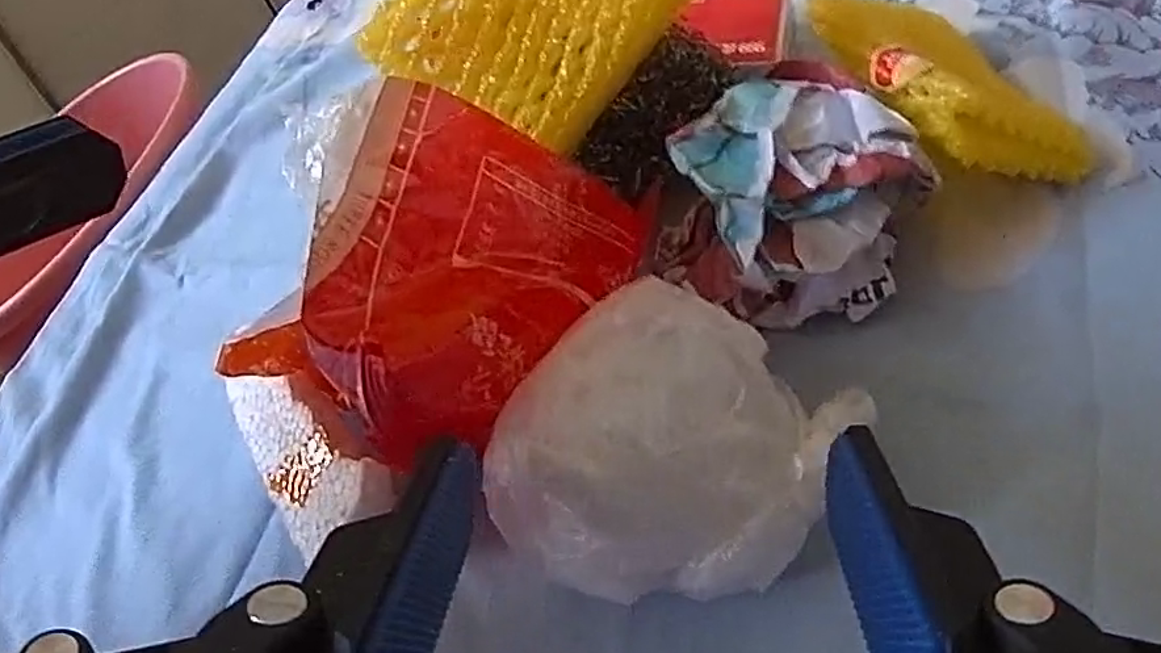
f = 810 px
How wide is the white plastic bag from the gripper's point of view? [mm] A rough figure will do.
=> 58 millimetres
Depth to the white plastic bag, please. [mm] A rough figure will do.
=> 128 millimetres
